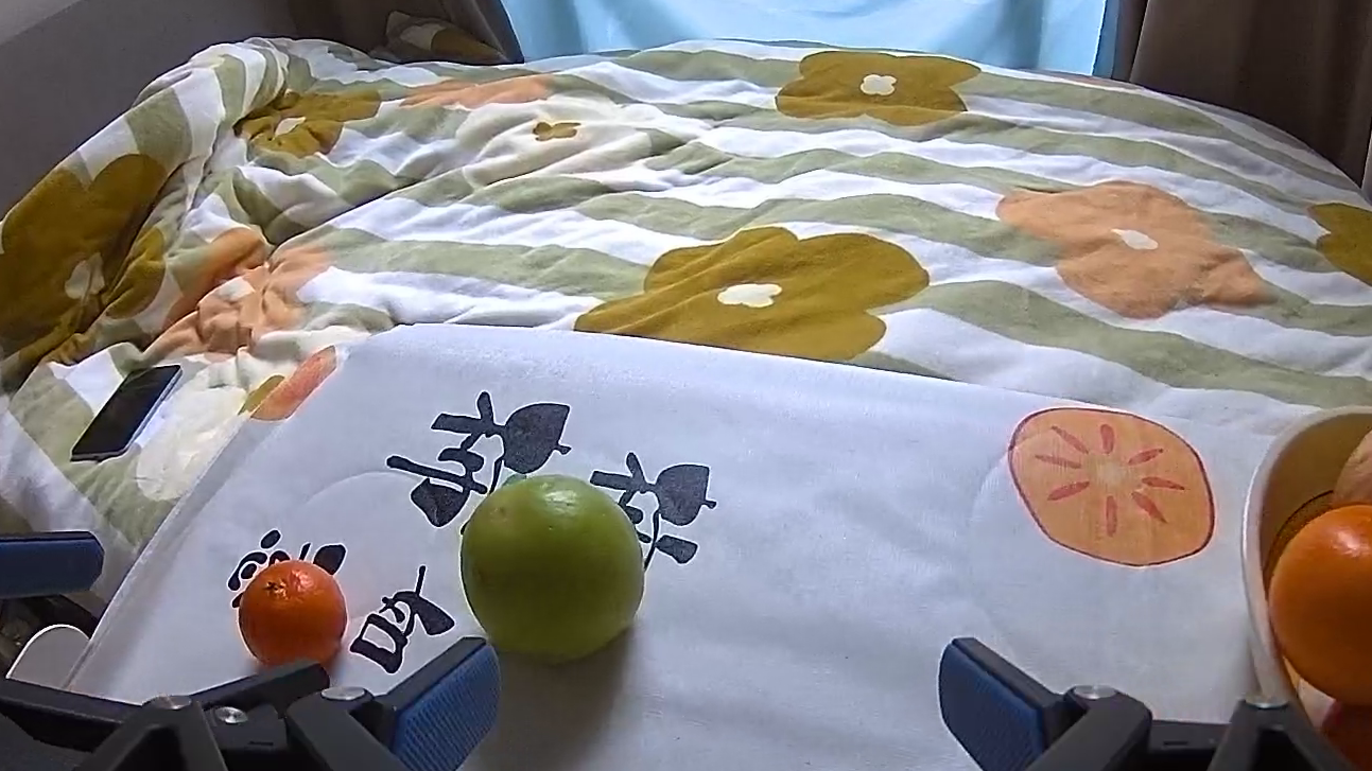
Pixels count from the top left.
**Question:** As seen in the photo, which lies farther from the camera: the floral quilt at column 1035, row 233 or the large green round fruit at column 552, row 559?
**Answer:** The floral quilt

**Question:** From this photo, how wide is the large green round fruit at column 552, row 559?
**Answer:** 5.2 cm

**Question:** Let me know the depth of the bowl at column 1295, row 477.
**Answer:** 22.3 cm

